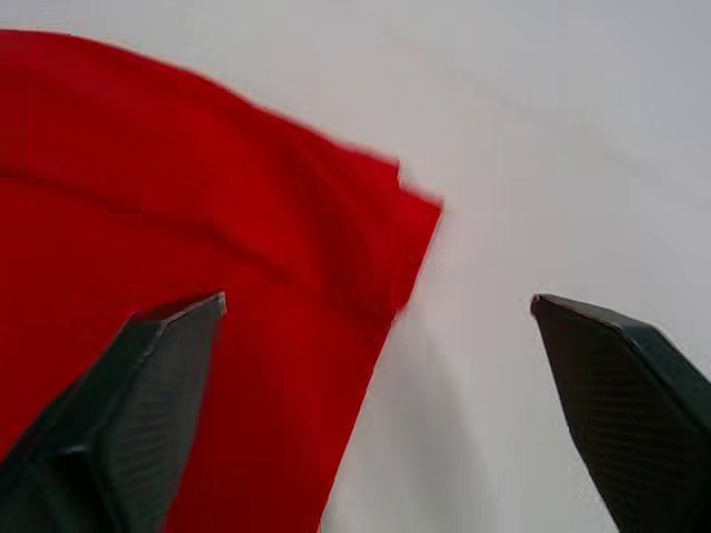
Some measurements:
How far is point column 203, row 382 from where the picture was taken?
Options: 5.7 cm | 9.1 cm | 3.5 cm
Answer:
9.1 cm
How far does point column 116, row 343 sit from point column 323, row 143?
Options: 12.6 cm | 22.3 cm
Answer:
12.6 cm
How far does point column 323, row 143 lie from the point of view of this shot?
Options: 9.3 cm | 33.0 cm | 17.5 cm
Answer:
17.5 cm
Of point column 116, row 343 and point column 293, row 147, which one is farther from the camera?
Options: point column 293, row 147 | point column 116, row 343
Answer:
point column 293, row 147
